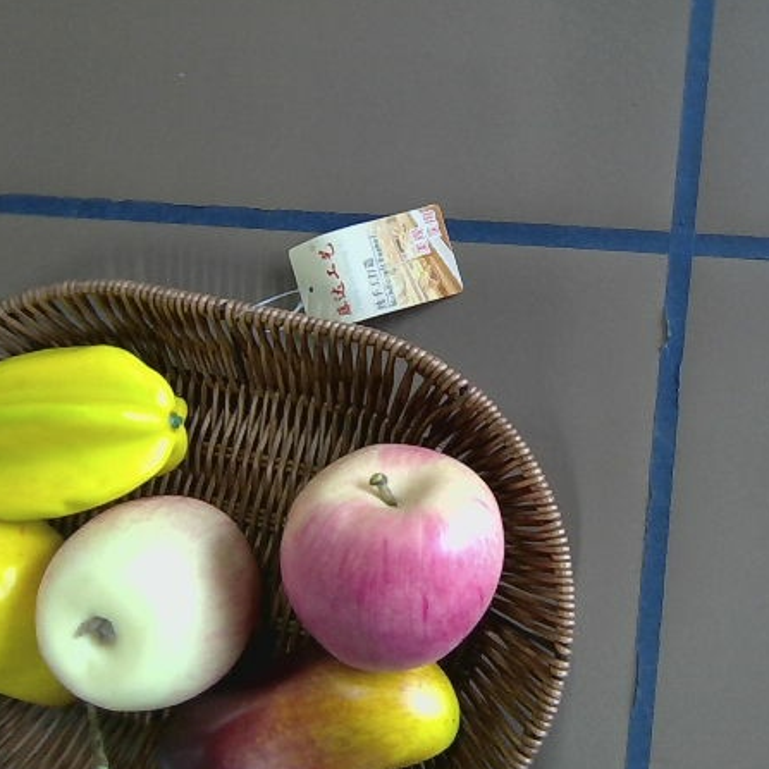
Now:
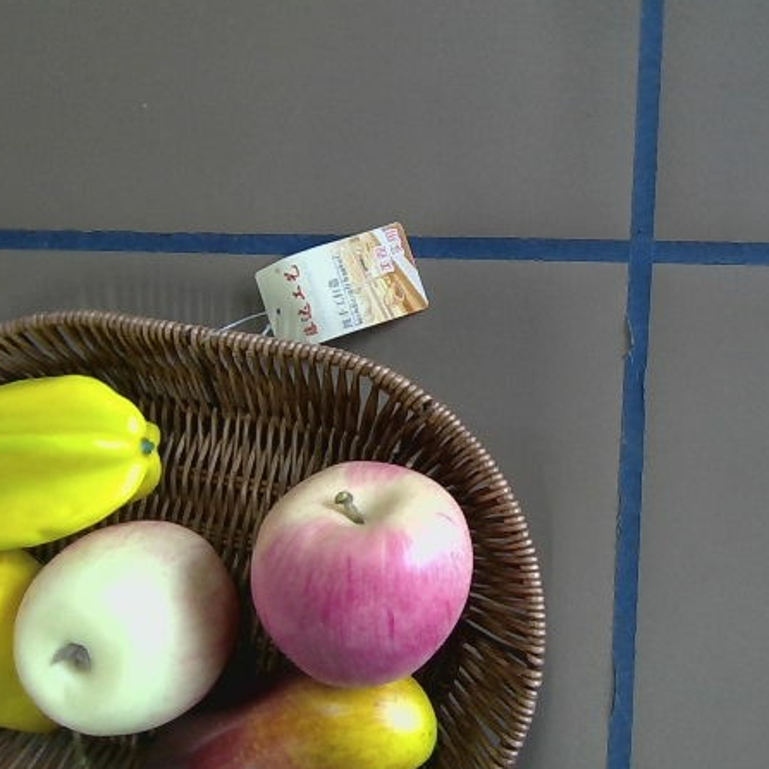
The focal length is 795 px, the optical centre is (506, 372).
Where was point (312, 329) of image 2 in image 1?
[345, 309]
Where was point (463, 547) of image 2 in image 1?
[497, 534]
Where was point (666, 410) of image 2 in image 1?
[700, 404]
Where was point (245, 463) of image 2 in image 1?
[271, 442]
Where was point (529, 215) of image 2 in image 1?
[568, 202]
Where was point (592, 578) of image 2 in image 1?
[619, 571]
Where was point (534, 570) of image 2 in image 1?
[565, 559]
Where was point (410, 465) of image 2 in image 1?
[440, 449]
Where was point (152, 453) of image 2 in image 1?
[180, 427]
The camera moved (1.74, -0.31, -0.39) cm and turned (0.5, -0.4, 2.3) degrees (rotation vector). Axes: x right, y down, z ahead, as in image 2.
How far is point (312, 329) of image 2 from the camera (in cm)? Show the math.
In image 1: (345, 309)
Lens distortion: small
Without the rotation = (345, 309) rotated by (-0.5, 0.4, -2.3) degrees = (349, 322)
Parallax in x = 349 - 312 = 37 px
Pixels from centre = 349 - 506 = -157 px
Depth = (focal length * move right - pixels from centre * move ahead) / parallax = (795 * 1.74 - (-157) * (-0.39)) / 37 = (1383.3 - 61.23) / 37 = 1322.07 / 37 = 35.7 cm
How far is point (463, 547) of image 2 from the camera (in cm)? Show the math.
In image 1: (497, 534)
Lens distortion: small
Without the rotation = (497, 534) rotated by (-0.5, 0.4, -2.3) degrees = (509, 541)
Parallax in x = 509 - 463 = 46 px
Pixels from centre = 509 - 506 = 3 px
Depth = (focal length * move right - pixels from centre * move ahead) / parallax = (795 * 1.74 - 3 * (-0.39)) / 46 = (1383.3 - (-1.17)) / 46 = 1384.47 / 46 = 30.1 cm
